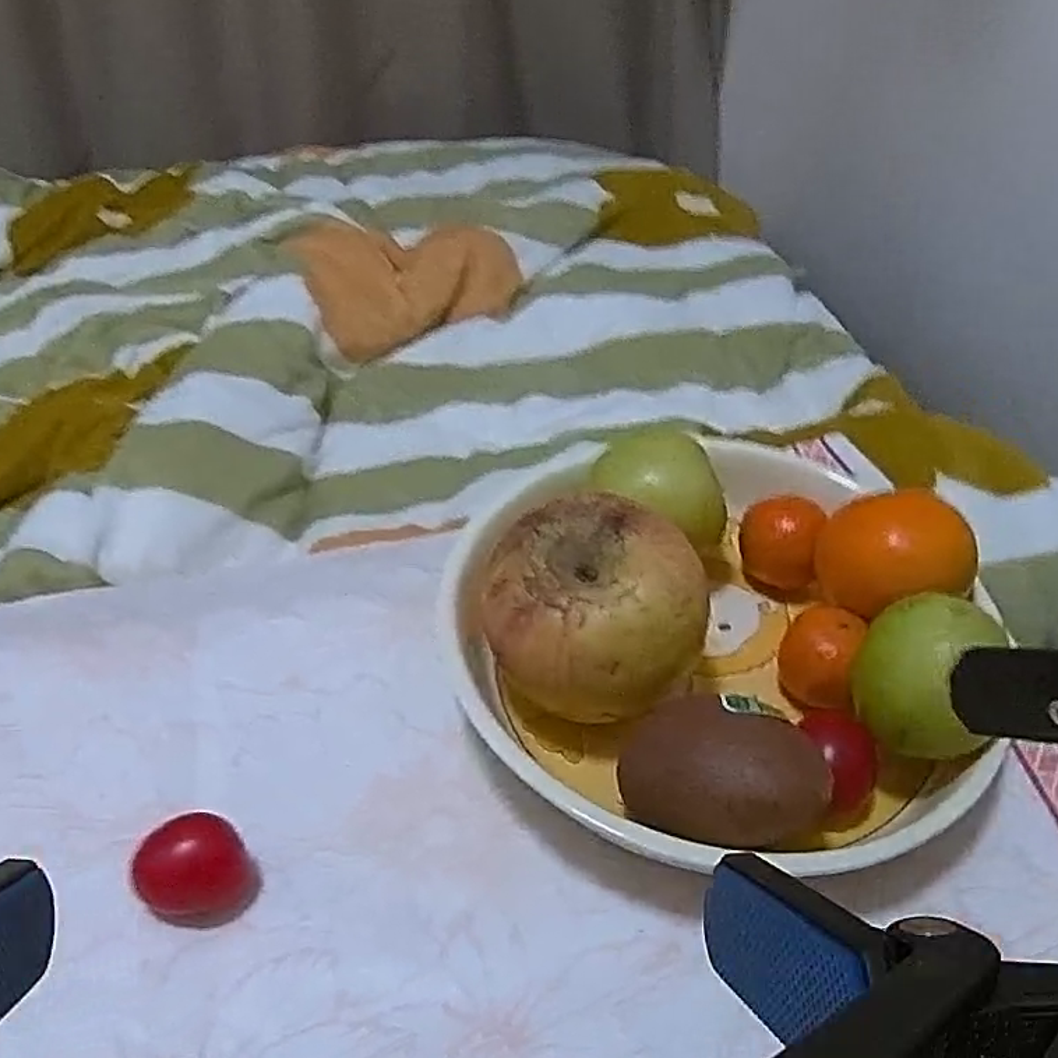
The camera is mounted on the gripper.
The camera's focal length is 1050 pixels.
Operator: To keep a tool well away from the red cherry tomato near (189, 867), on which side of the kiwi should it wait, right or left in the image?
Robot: right
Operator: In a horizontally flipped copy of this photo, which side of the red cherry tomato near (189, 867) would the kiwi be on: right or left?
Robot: left
